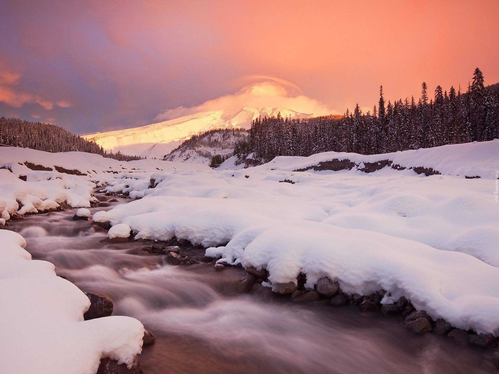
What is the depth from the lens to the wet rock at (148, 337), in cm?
509.4
